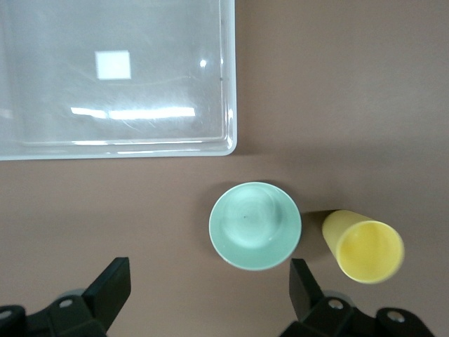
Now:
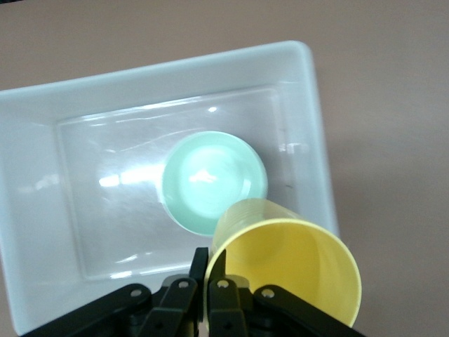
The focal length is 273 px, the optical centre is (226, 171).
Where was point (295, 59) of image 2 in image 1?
out of view
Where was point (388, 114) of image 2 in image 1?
[327, 24]
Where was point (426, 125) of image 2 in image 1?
[362, 40]
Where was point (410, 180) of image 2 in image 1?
[337, 91]
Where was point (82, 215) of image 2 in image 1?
[25, 81]
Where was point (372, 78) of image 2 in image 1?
out of view
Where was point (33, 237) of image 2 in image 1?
out of view
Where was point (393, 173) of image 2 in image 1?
[322, 82]
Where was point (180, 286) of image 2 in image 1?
on the gripper
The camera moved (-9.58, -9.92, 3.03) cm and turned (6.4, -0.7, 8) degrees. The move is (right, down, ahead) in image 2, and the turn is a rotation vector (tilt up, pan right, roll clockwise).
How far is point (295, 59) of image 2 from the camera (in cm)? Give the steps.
Match in image 1: out of view, so can't triangulate
Estimated depth ≈ 26.1 cm
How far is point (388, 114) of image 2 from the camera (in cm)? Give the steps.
Match in image 1: (327, 24)
Lens distortion: small
Without the rotation = (327, 24) rotated by (-6.4, 0.7, -8) degrees = (307, 49)
Disparity in x = 307 - 388 = -81 px
Pixels from centre = 307 - 226 = 81 px
Depth = (focal length × move right - pixels from centre × move ahead) / disparity = (273 × (-9.58) - 81 × 3.03) / (-81) = (-2615.34 - 245.43) / (-81) = -2860.77 / (-81) = 35.3 cm
